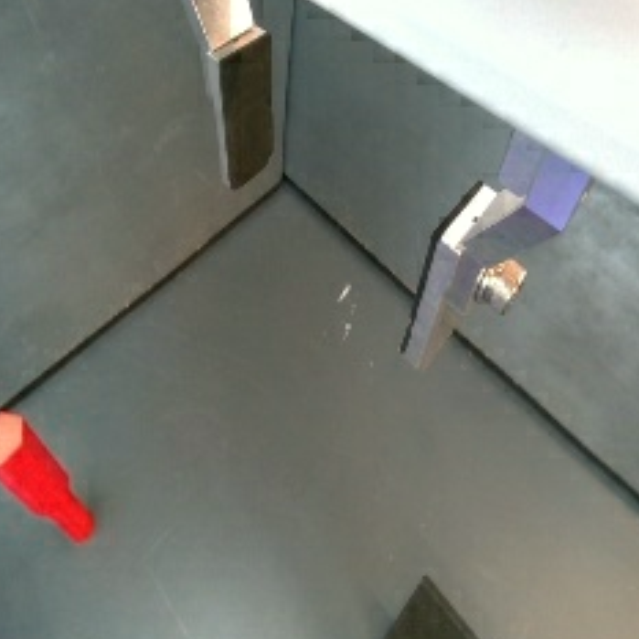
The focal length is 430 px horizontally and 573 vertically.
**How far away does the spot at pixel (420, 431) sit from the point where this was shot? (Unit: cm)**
31.9cm.

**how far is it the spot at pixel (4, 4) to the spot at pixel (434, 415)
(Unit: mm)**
389mm.

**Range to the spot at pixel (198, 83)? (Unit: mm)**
385mm.

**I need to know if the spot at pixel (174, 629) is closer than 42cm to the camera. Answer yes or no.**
Yes.

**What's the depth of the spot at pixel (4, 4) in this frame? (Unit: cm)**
30.2cm.

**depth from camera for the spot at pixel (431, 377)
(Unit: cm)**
34.2cm.

